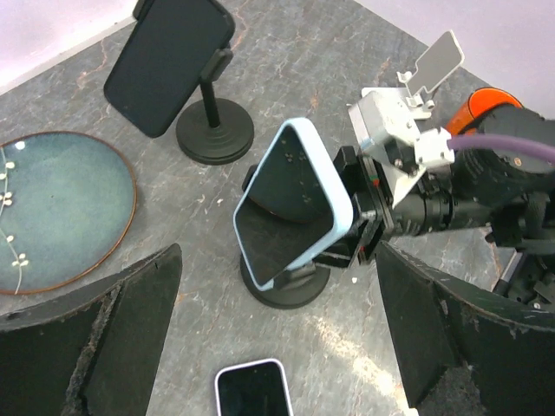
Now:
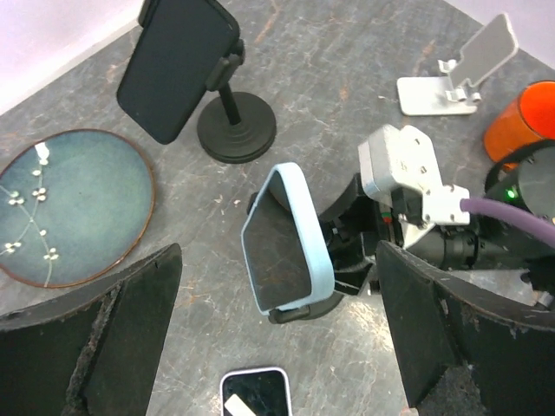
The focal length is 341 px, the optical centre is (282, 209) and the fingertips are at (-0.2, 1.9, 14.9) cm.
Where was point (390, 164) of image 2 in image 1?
[383, 119]
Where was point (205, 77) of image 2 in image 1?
[200, 69]
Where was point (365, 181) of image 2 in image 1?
[361, 139]
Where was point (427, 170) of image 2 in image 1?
[411, 126]
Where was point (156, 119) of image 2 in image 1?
[145, 112]
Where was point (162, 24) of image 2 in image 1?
[158, 18]
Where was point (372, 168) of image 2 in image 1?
[366, 126]
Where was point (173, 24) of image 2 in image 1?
[170, 18]
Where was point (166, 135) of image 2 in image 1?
[155, 128]
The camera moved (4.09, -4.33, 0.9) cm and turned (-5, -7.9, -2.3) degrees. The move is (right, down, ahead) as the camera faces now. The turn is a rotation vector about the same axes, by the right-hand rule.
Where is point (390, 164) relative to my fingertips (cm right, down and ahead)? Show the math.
Match in image 1: (383, 119)
Lens distortion: small
With the camera's turn undone = (383, 119) rotated by (5, 7.9, 2.3) degrees = (445, 86)
Parallax in y = 86 - 164 = -78 px
Pixels from centre = 86 - 209 = -123 px
Depth = (focal length * move down - pixels from centre * move ahead) / parallax = (341 * (-4.33) - (-123) * 0.9) / (-78) = (-1476.53 - (-110.7)) / (-78) = -1365.83 / (-78) = 17.5 cm
Right of the camera = (x - centre x) * depth / focal length = (390 - 282) * 17.5 / 341 = 5.5 cm
Down from the camera = (y - centre y) * depth / focal length = (164 - 209) * 17.5 / 341 = -2.3 cm
Offset = (right, down, depth) - fingertips = (5.5, -2.3, 17.5) - (-0.2, 1.9, 14.9) = (5.7, -4.2, 2.6) cm
Between the fingers? no
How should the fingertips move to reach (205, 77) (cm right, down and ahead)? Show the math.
Match in image 1: (200, 69)
Lens distortion: small
With the camera's turn undone = (200, 69) rotated by (5, 7.9, 2.3) degrees = (252, 34)
Parallax in x = 252 - 205 = 47 px
Pixels from centre = 252 - 282 = -30 px
Depth = (focal length * move right - pixels from centre * move ahead) / parallax = (341 * 4.09 - (-30) * 0.9) / 47 = (1394.69 - (-27)) / 47 = 1421.69 / 47 = 30.2 cm
Right of the camera = (x - centre x) * depth / focal length = (205 - 282) * 30.2 / 341 = -6.8 cm
Down from the camera = (y - centre y) * depth / focal length = (77 - 209) * 30.2 / 341 = -11.7 cm
Offset = (right, down, depth) - fingertips = (-6.8, -11.7, 30.2) - (-0.2, 1.9, 14.9) = (-6.6, -13.6, 15.3) cm
Between the fingers? no
